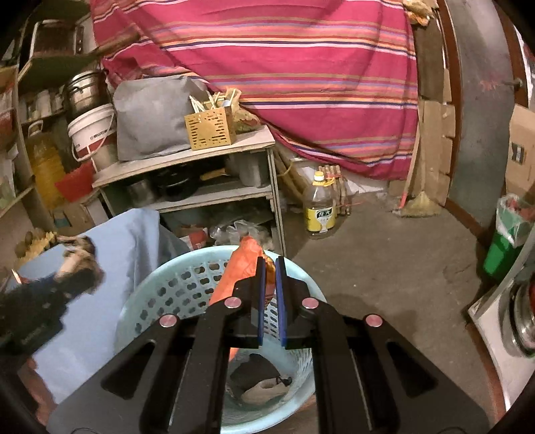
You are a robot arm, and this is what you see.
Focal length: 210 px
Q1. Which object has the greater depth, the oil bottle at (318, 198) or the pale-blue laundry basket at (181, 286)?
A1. It's the oil bottle.

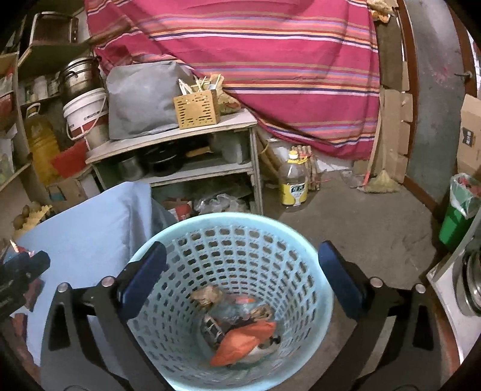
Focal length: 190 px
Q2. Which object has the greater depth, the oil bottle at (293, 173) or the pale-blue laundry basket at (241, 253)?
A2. It's the oil bottle.

